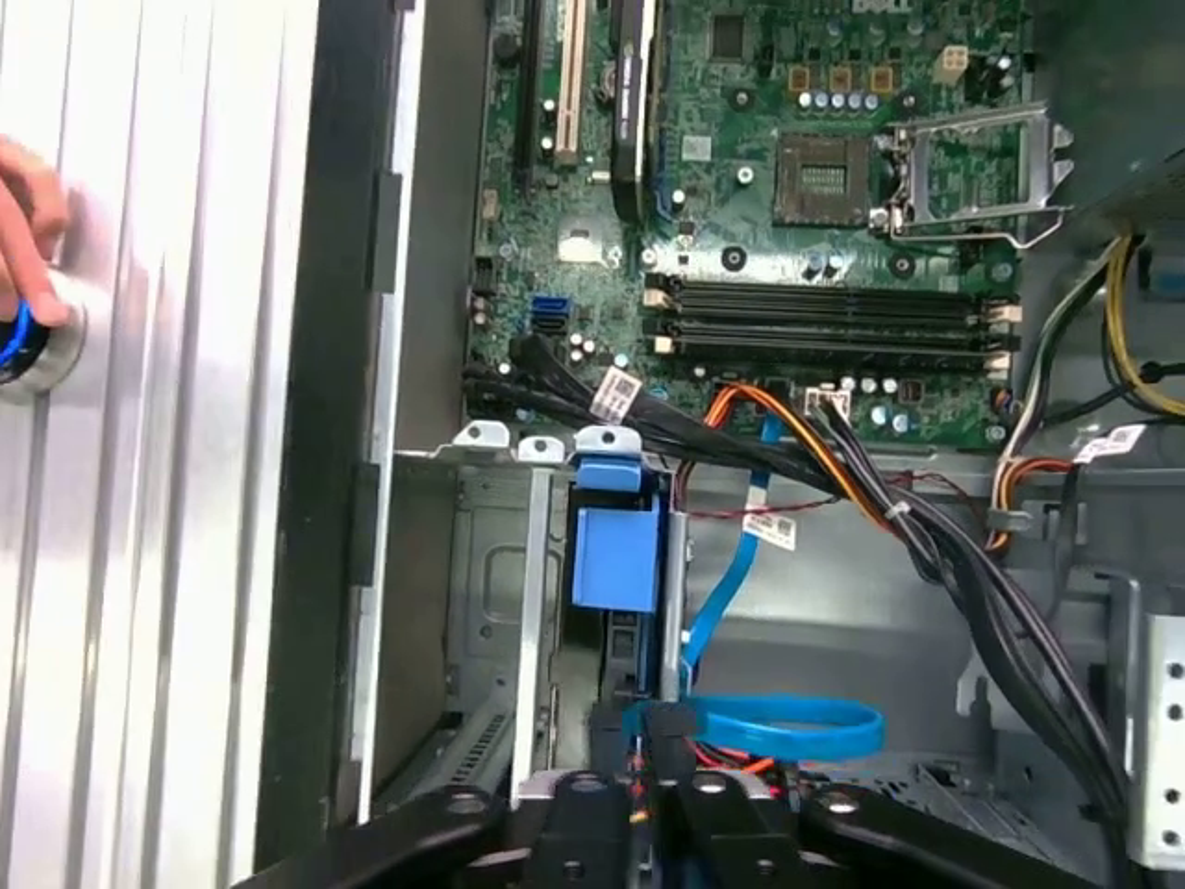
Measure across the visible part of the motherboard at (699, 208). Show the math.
Actual span: about 23.4 cm
Edges: (480, 196), (1007, 225)
Apparent span = sqrt((1007 - 480)^2 + (225 - 196)^2) = 528 px
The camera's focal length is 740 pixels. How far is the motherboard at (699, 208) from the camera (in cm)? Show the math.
Distance from the camera = focal length * actual span / apparent span = 740 * 23.4 / 528 = 32.8 cm
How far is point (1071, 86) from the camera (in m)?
0.30
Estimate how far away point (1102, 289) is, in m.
0.32
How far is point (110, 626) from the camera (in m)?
0.37
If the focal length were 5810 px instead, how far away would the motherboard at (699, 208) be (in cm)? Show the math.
Distance from the camera = focal length * actual span / apparent span = 5810 * 23.4 / 528 = 257.5 cm
